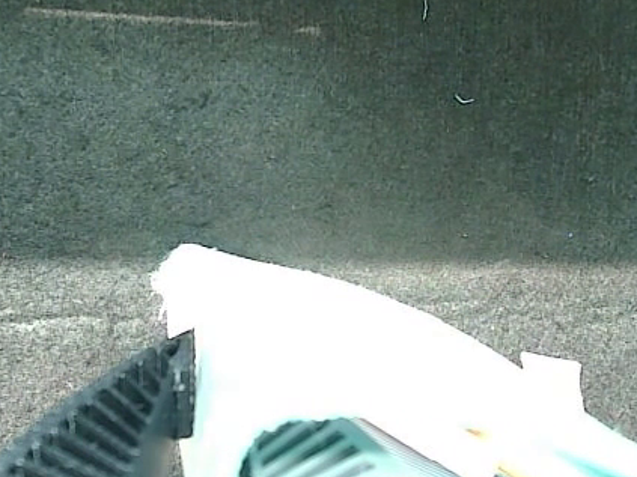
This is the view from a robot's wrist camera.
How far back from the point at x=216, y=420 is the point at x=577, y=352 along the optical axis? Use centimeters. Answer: 14.7 centimeters
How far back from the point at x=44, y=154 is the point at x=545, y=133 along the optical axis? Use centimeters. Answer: 3.4 centimeters
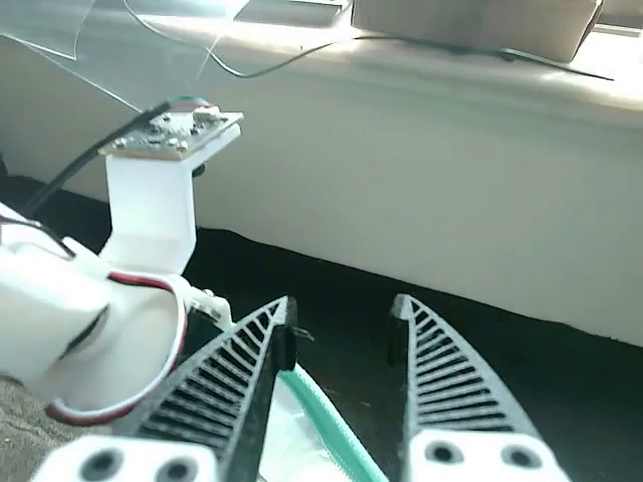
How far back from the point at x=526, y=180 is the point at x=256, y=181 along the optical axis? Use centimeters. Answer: 10.4 centimeters
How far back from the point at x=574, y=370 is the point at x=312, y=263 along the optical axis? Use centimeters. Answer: 11.3 centimeters
